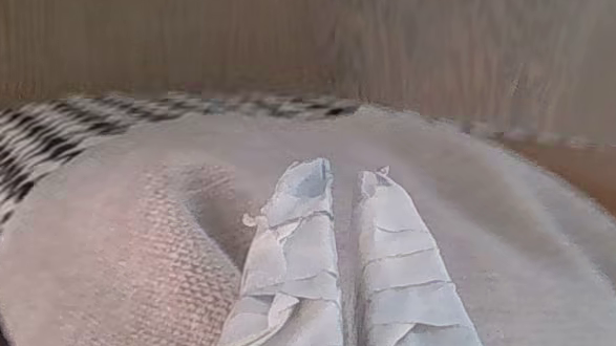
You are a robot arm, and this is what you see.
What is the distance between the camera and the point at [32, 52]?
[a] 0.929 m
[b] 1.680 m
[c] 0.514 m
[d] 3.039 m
c
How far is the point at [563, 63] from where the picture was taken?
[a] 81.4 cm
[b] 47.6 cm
a
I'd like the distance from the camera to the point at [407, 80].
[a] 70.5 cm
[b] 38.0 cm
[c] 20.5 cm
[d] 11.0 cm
a
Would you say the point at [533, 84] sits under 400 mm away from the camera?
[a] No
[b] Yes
a
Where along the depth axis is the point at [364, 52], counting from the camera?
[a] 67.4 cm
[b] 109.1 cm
a
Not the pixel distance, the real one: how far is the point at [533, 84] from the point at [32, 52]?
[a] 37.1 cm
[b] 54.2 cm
b
